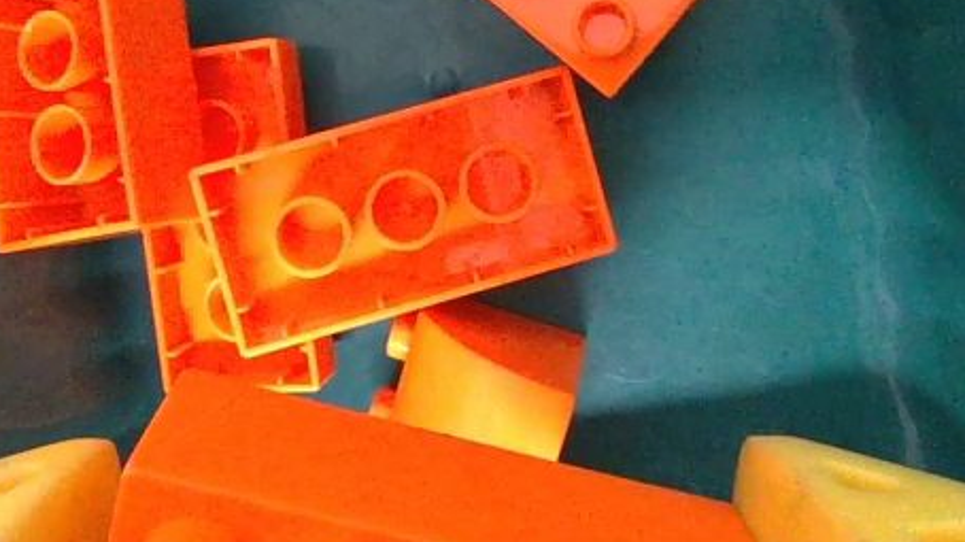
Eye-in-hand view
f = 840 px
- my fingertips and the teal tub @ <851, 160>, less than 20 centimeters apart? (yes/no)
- Yes.
